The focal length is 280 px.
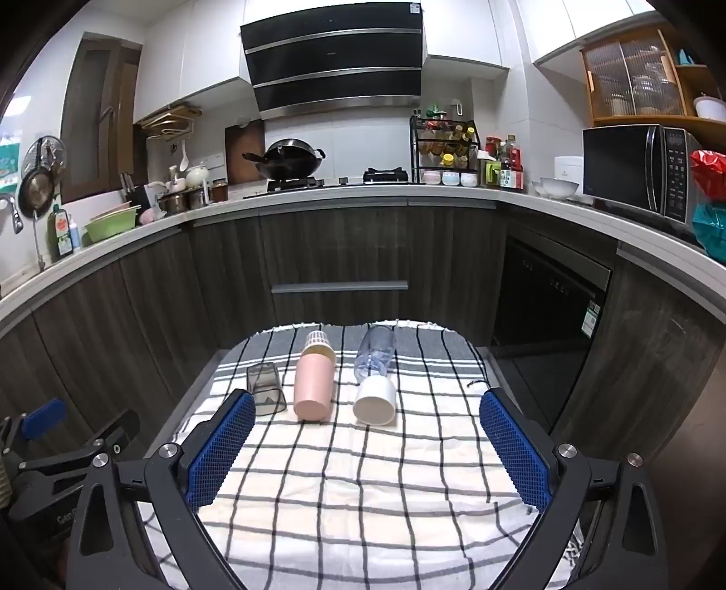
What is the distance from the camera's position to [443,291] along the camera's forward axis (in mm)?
1154

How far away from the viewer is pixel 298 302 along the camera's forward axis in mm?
1201

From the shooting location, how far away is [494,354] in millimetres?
1188

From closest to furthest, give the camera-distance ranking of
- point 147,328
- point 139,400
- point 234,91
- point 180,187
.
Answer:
point 139,400, point 147,328, point 234,91, point 180,187

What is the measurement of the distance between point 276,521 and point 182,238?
1.18 metres

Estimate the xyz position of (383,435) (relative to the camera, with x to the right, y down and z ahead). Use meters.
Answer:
(0.025, 0.197, 0.417)

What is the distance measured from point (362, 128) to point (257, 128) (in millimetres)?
628

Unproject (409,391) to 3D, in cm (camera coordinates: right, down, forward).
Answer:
(8.0, 14.8, 50.6)

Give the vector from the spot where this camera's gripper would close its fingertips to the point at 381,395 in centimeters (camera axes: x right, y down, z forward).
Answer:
(2.1, 9.0, 28.4)

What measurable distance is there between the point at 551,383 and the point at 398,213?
31.66 inches

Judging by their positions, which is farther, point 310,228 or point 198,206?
point 198,206

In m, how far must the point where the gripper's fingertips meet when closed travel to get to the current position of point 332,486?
0.29

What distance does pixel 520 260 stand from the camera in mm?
897

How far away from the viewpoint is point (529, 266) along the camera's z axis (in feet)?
2.72

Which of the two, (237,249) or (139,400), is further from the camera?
(237,249)

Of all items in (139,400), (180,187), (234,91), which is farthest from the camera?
(180,187)

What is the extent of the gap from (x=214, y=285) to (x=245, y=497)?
43.30 inches

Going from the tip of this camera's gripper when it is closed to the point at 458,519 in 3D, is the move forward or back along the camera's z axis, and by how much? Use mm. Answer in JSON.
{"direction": "forward", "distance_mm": 138}

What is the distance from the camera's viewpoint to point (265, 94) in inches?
42.72

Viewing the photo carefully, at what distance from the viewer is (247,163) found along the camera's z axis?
139.3 centimetres

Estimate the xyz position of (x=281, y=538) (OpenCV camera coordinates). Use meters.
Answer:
(-0.107, 0.280, 0.252)

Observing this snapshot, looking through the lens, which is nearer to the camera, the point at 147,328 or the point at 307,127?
the point at 147,328

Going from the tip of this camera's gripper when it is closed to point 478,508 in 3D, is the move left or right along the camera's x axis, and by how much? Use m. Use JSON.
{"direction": "right", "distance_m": 0.143}

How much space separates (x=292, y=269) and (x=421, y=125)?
96.4 cm

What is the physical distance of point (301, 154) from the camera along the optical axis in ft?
3.55

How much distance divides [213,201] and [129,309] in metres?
0.91

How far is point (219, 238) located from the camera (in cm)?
106.9
